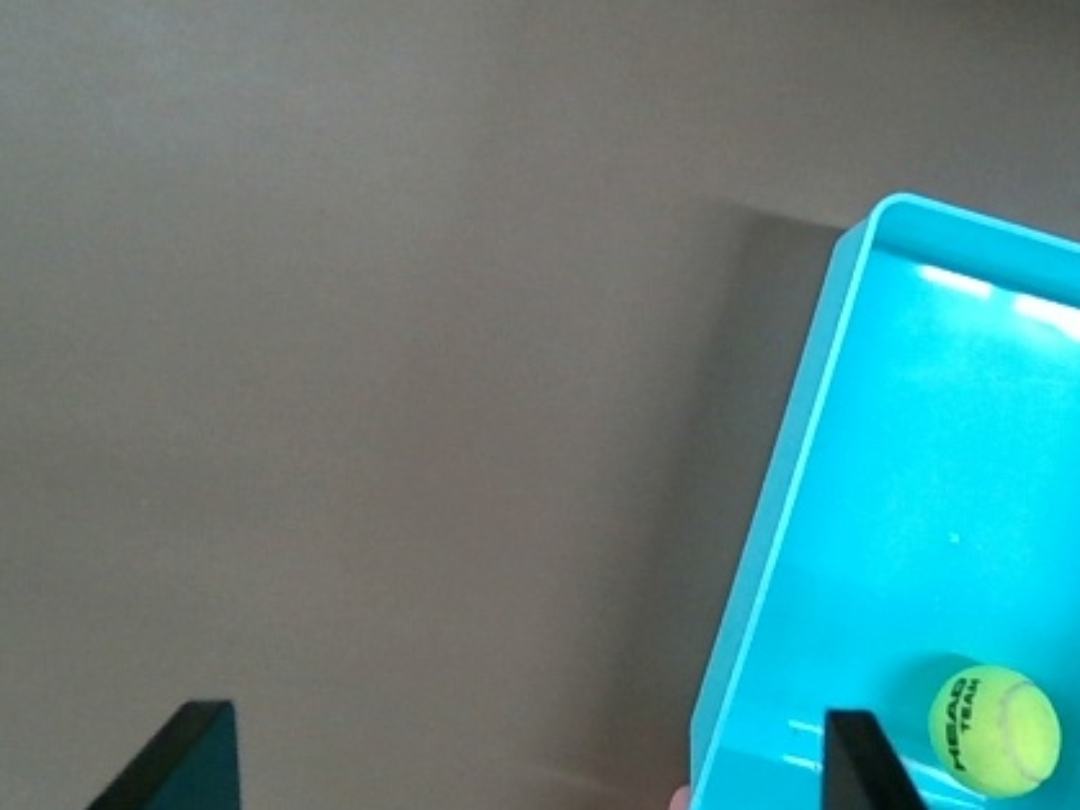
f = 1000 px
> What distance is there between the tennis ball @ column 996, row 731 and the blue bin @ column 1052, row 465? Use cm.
Somewhere around 14.7 centimetres.
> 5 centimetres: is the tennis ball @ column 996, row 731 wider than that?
Yes.
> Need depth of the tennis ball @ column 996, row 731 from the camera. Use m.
0.496 metres, roughly.
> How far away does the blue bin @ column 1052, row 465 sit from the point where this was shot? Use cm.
I'd estimate 54.9 centimetres.
